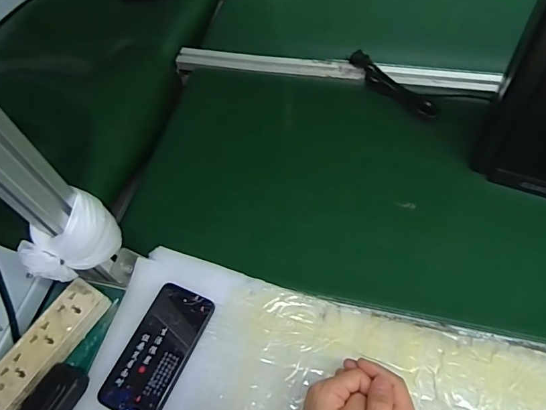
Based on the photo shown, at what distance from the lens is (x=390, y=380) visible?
414 mm

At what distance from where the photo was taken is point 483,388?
0.462 meters

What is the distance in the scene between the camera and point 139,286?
0.555 meters

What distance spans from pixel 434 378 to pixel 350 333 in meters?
0.102

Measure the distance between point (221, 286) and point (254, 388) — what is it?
13.2 cm

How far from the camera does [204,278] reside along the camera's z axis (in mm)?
560

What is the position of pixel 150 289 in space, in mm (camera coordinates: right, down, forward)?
(-157, 109, 548)

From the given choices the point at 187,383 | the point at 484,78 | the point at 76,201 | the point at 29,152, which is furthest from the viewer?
the point at 484,78

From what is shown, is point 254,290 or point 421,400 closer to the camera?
point 421,400

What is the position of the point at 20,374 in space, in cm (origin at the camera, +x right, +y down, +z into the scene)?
(-29.5, 19.9, 49.7)

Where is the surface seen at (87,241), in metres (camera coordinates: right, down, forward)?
(-0.200, 0.040, 0.460)

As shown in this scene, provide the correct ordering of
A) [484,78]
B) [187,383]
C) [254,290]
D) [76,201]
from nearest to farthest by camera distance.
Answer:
1. [76,201]
2. [187,383]
3. [254,290]
4. [484,78]

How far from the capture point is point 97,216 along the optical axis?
1.531 ft

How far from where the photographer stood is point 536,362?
0.473 metres

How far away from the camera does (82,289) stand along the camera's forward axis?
1.809 ft

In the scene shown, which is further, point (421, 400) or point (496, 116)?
point (496, 116)

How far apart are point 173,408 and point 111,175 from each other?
40.0 centimetres

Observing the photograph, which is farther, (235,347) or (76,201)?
(235,347)

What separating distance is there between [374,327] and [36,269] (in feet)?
1.259

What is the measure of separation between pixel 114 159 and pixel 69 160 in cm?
7.5

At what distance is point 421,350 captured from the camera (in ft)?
1.603

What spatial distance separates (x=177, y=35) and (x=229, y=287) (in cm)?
56.0

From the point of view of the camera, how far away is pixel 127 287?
564 millimetres
